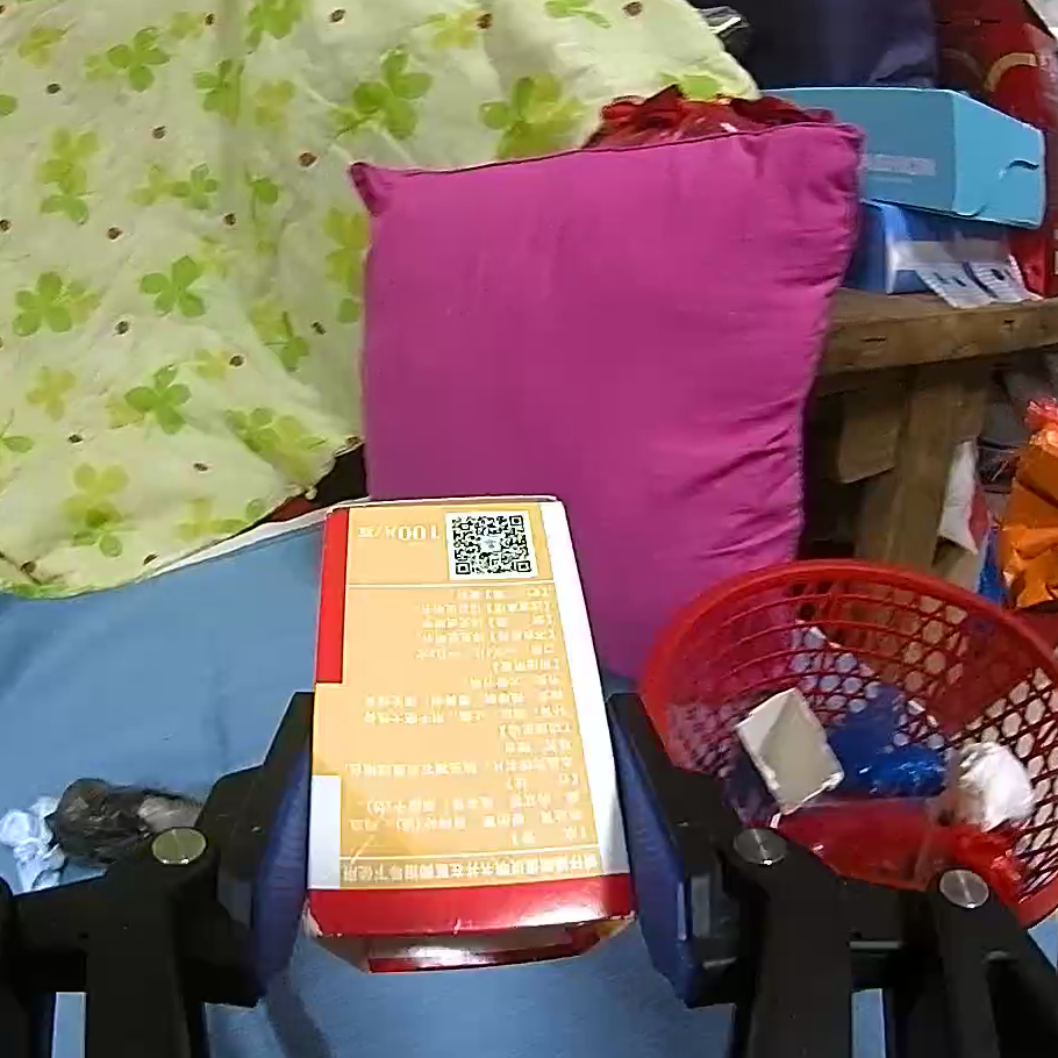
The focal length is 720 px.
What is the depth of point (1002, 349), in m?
0.51
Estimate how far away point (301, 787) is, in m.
0.10
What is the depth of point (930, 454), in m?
0.55
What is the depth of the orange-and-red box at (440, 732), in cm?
11.0
